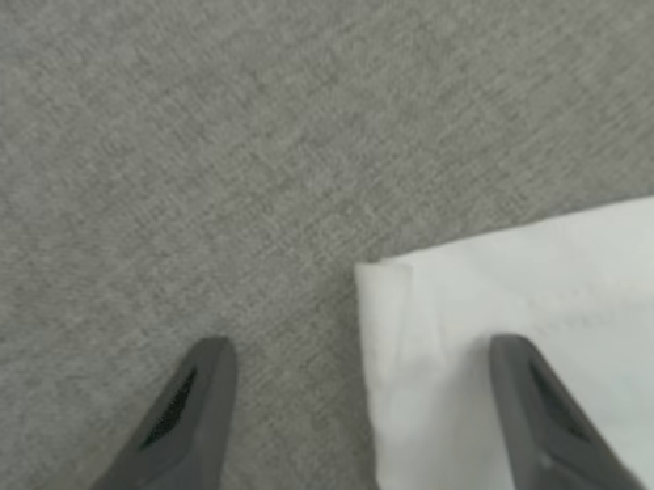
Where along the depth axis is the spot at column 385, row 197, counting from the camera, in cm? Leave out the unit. 10.8
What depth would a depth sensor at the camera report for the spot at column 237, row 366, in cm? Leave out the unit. 10.1
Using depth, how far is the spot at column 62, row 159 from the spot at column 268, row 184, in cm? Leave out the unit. 3.3
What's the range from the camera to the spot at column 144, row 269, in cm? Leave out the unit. 10.5
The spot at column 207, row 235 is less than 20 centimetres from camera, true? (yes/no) Yes
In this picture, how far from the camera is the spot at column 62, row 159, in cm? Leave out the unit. 10.9
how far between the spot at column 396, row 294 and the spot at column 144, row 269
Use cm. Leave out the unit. 4.0
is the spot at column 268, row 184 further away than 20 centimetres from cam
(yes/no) No
